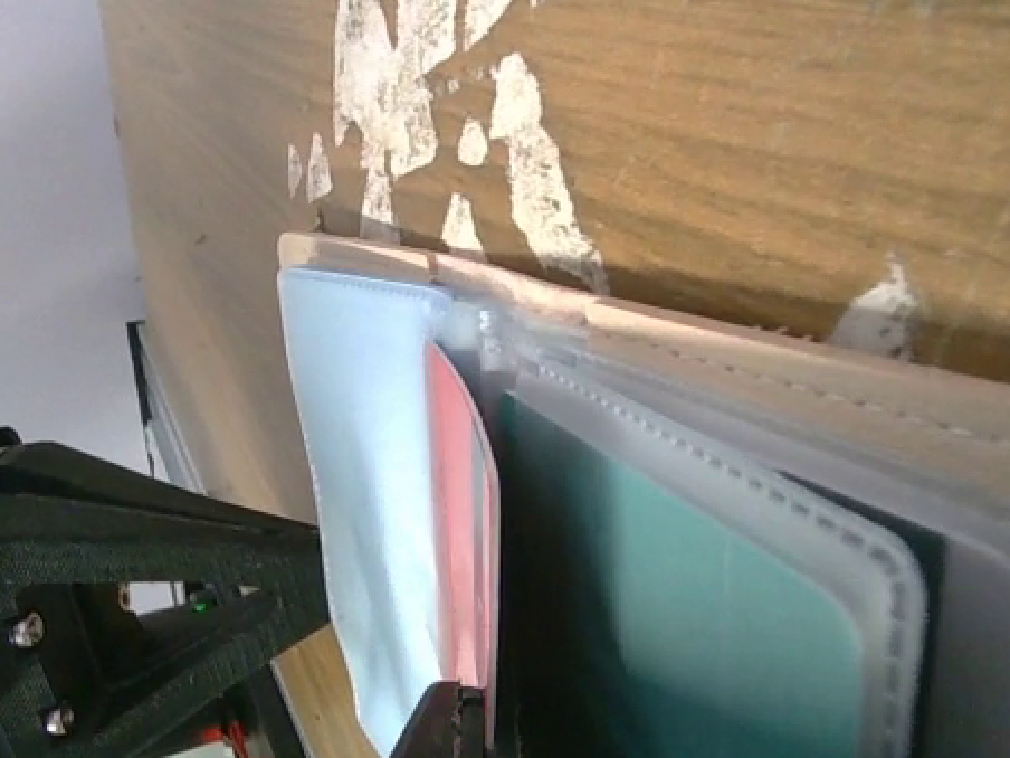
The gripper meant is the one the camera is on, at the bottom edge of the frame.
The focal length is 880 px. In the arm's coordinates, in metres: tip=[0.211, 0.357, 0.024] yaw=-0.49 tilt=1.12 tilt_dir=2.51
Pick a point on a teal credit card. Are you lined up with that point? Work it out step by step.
Teal credit card: at (709, 660)
Where the gripper would land if it went straight down: (575, 701)
Gap right in the picture ≈ 0.020 m
Gap up in the picture ≈ 0.018 m
Picture right, in the arm's axes = (cos(yaw), sin(yaw)) = (cos(-0.49), sin(-0.49)) = (0.882, -0.471)
Picture up, in the arm's axes = (-sin(yaw), cos(yaw)) = (0.471, 0.882)
Move = gap right * picture right + gap up * picture up = 0.020 * (0.882, -0.471) + 0.018 * (0.471, 0.882) = (0.026, 0.006) m
Target = tip + move = (0.211, 0.357) + (0.026, 0.006) = (0.237, 0.363) m
Length of the move = sqrt(0.026^2 + 0.006^2) = 0.027 m
Lined up (within 0.02 m)? 0.027 >= 0.02, so no
